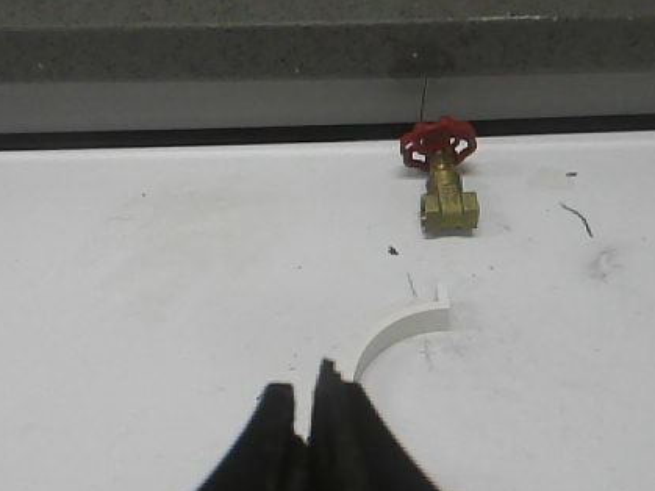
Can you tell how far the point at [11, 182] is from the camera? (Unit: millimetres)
Maybe 521 mm.
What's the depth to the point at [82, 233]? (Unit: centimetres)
49 cm or so.
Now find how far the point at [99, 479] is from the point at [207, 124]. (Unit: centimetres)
It's about 27 cm.
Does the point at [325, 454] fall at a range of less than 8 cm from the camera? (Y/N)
N
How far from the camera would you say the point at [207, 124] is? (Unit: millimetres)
Close to 553 mm.
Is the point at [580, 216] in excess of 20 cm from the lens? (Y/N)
Y
